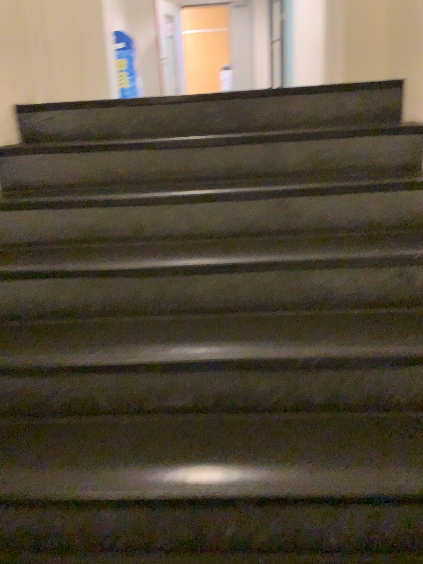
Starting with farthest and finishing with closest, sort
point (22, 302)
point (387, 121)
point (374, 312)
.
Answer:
1. point (387, 121)
2. point (22, 302)
3. point (374, 312)

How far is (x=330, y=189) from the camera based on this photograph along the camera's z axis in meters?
1.64

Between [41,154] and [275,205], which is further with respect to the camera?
[41,154]

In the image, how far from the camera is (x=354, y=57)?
2.15m

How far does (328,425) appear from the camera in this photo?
1146 mm

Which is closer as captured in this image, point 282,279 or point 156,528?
point 156,528

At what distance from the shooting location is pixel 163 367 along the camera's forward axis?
47.7 inches

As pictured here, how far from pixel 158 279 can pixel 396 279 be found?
70 centimetres

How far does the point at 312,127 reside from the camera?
6.22 ft

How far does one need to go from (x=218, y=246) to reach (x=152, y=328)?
354 mm

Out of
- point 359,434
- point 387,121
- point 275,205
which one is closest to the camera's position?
point 359,434

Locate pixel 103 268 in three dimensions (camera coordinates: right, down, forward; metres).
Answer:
(-0.32, -0.02, 1.42)

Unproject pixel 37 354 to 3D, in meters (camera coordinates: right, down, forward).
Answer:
(-0.46, 0.21, 1.24)

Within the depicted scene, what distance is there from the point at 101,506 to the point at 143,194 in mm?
1009

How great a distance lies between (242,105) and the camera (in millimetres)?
1997

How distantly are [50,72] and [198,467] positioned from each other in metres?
1.96

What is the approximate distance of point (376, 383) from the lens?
1175 mm

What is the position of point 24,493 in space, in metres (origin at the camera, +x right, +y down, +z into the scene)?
(-0.40, 0.46, 0.99)

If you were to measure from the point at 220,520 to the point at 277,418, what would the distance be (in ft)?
0.92

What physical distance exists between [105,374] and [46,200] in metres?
0.80

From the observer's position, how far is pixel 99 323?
55.7 inches

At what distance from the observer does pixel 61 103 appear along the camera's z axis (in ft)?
6.88

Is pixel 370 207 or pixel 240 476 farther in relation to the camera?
pixel 370 207
